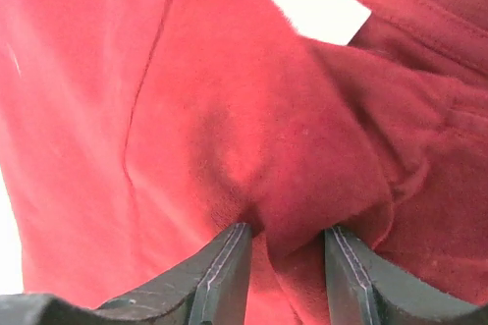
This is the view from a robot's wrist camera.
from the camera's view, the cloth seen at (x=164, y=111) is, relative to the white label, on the left.
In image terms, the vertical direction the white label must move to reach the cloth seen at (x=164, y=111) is down.
